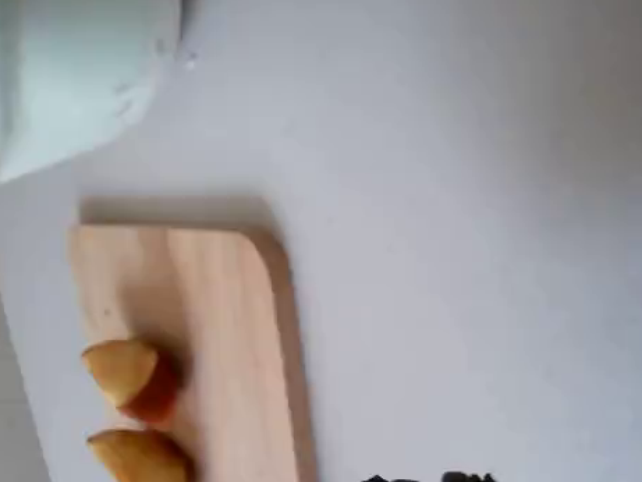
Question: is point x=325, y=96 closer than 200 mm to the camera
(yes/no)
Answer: Yes

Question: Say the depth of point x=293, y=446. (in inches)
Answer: 6 in

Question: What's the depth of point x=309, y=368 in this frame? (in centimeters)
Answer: 16 cm

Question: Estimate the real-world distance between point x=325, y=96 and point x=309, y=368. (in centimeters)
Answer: 9 cm

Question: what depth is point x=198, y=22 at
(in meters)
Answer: 0.16 m

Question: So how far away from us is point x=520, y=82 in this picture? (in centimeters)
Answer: 10 cm

